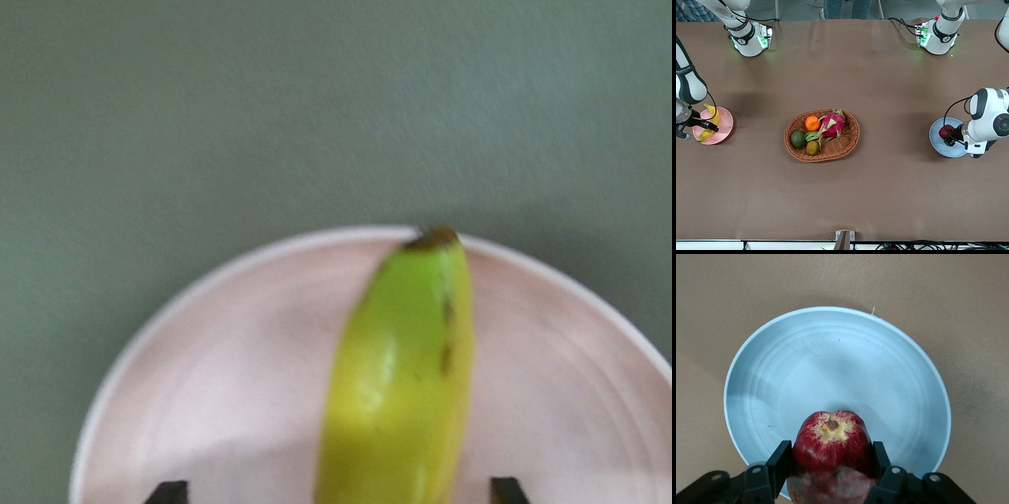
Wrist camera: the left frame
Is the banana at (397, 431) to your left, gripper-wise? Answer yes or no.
no
